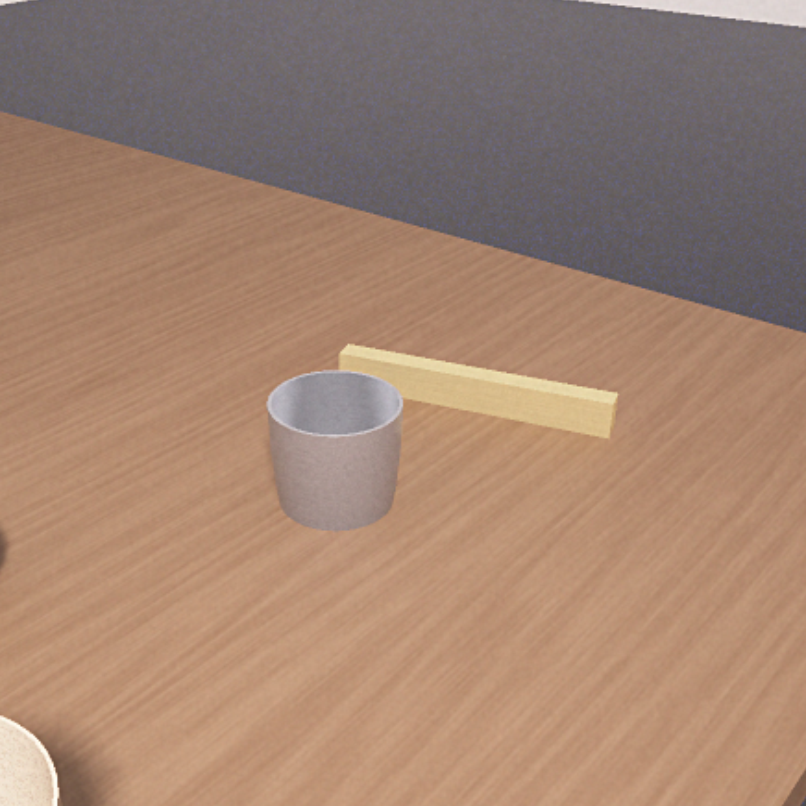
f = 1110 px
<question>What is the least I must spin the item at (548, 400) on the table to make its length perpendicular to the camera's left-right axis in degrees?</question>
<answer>70 deg</answer>
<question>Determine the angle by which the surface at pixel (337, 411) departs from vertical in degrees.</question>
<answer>3 deg</answer>
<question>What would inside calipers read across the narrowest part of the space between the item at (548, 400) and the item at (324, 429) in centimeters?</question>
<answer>7.1 cm</answer>
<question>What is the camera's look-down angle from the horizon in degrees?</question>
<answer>29 deg</answer>
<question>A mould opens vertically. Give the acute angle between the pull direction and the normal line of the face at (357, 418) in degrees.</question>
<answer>87 deg</answer>
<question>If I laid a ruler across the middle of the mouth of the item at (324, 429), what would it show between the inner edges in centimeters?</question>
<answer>5.6 cm</answer>
